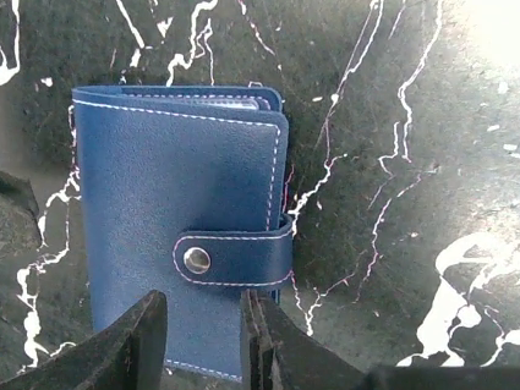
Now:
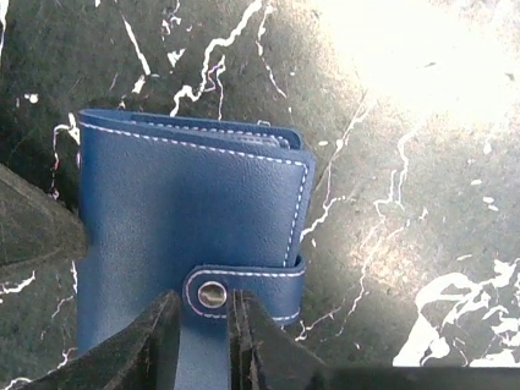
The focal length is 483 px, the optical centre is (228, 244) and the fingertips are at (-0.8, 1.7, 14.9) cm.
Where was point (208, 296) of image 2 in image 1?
[194, 262]
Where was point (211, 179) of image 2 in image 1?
[187, 146]
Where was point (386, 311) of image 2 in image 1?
[403, 276]
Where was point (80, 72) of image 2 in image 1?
[84, 53]
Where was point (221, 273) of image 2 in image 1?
[203, 238]
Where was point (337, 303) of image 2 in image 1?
[350, 269]
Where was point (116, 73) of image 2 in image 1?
[115, 50]
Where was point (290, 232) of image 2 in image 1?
[269, 196]
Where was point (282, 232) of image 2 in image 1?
[260, 196]
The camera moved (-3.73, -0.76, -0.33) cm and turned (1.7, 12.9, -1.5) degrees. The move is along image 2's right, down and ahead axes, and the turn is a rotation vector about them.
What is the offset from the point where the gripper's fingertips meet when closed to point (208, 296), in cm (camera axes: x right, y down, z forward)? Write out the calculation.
In image 1: (194, 262)
Lens distortion: small
Corrected for the turn = (194, 262) rotated by (-1.7, -12.9, 1.5) degrees = (80, 275)
Disparity in x = 80 − 208 = -128 px
Pixels from centre = 80 − 228 = -148 px
Depth = (focal length × move right − pixels from centre × move ahead) / disparity = (483 × (-3.73) − (-148) × (-0.33)) / (-128) = (-1801.59 − 48.84) / (-128) = -1850.43 / (-128) = 14.5 cm
Right of the camera = (x − centre x) × depth / focal length = (208 − 228) × 14.5 / 483 = -0.6 cm
Down from the camera = (y − centre y) × depth / focal length = (296 − 244) × 14.5 / 483 = 1.6 cm
Offset = (right, down, depth) − fingertips = (-0.6, 1.6, 14.5) − (-0.8, 1.7, 14.9) = (0.2, -0.1, -0.4) cm
Between the fingers? yes
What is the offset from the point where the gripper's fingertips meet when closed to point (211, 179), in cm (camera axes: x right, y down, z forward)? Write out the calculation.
In image 1: (187, 146)
Lens distortion: small
Corrected for the turn = (187, 146) rotated by (-1.7, -12.9, 1.5) degrees = (77, 154)
Disparity in x = 77 − 211 = -134 px
Pixels from centre = 77 − 228 = -151 px
Depth = (focal length × move right − pixels from centre × move ahead) / disparity = (483 × (-3.73) − (-151) × (-0.33)) / (-134) = (-1801.59 − 49.83) / (-134) = -1851.42 / (-134) = 13.8 cm
Right of the camera = (x − centre x) × depth / focal length = (211 − 228) × 13.8 / 483 = -0.5 cm
Down from the camera = (y − centre y) × depth / focal length = (179 − 244) × 13.8 / 483 = -1.9 cm
Offset = (right, down, depth) − fingertips = (-0.5, -1.9, 13.8) − (-0.8, 1.7, 14.9) = (0.3, -3.6, -1.1) cm
Between the fingers? no
